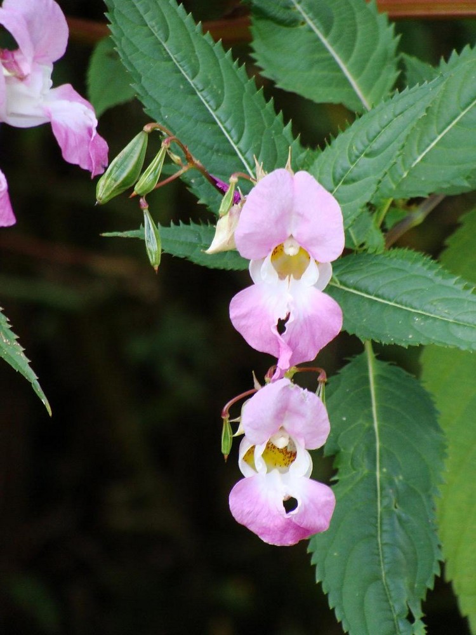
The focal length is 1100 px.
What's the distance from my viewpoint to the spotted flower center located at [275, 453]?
That's 0.221 m.
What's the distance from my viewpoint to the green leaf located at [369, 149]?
That's 0.224 m.
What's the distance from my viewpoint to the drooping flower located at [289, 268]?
That's 0.218 m.
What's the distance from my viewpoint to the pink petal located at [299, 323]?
That's 0.208 m.
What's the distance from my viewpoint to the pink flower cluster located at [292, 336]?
That's 0.208 m.
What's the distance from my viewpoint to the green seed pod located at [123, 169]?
That's 0.223 m.
